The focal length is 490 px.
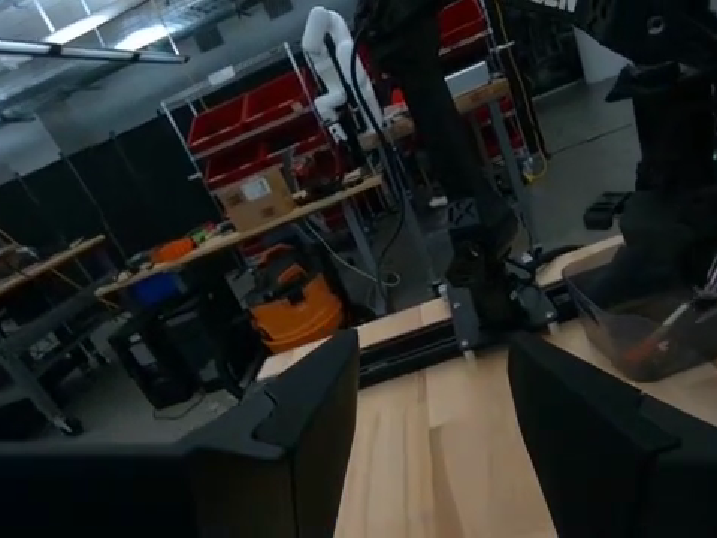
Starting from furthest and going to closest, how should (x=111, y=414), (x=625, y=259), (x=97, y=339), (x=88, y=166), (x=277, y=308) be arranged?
(x=88, y=166), (x=97, y=339), (x=111, y=414), (x=277, y=308), (x=625, y=259)

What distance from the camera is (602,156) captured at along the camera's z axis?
369.1 cm

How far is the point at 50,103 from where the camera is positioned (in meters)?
4.765

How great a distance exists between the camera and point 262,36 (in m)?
4.683

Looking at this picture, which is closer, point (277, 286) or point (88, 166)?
point (277, 286)

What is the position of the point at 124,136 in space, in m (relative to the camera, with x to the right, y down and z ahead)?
(-2.061, -1.172, 4.461)

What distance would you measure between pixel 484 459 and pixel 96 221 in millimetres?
4868

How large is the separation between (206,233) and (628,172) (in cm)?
282.3

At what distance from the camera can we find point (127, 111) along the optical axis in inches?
186.78

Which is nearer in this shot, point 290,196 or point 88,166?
point 290,196

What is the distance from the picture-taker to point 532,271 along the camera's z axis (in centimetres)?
61.6

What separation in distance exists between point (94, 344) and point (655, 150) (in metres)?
4.247

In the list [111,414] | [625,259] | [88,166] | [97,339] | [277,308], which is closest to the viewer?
[625,259]

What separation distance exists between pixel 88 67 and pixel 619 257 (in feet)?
17.368

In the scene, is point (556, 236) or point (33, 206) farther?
point (33, 206)

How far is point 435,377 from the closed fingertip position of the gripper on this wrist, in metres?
0.495

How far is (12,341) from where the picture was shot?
10.275 feet

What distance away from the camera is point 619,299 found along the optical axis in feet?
1.582

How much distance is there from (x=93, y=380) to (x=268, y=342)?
1976 millimetres

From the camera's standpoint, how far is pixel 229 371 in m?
2.828

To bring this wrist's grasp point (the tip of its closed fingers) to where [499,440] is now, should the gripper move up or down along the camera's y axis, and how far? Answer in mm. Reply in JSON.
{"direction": "down", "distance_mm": 142}

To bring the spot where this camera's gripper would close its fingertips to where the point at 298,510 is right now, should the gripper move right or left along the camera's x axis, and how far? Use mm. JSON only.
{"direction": "left", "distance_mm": 27}

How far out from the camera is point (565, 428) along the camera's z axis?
77mm

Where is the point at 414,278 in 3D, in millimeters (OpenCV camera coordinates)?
(352, 61, 2980)

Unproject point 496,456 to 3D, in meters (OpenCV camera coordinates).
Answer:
(0.127, 0.172, 0.430)

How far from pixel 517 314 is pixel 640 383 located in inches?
6.76

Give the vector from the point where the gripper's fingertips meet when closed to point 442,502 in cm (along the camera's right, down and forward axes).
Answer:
(5.4, 18.2, 30.2)
